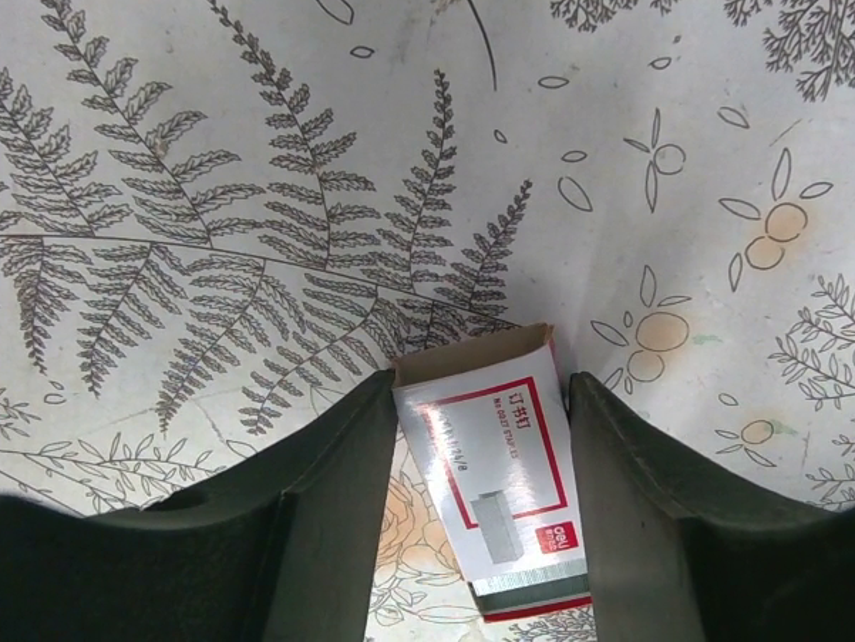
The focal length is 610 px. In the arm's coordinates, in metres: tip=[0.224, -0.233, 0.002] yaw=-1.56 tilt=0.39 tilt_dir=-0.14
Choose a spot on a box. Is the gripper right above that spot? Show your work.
Box: at (475, 386)
Where the gripper would land: (484, 384)
Offset right in the image ≈ -0.003 m
Offset up in the image ≈ 0.006 m
Image right, in the arm's axes = (cos(yaw), sin(yaw)) = (cos(-1.56), sin(-1.56)) = (0.011, -1.000)
Image up, in the arm's axes = (-sin(yaw), cos(yaw)) = (1.000, 0.011)
Move = offset right × image right + offset up × image up = -0.003 × (0.011, -1.000) + 0.006 × (1.000, 0.011) = (0.006, 0.003) m
New position = tip + move = (0.224, -0.233) + (0.006, 0.003) = (0.230, -0.230) m
Length of the move = √(0.006² + 0.003²) = 0.007 m
Lined up (within 0.02 m)? 0.007 < 0.02, so yes
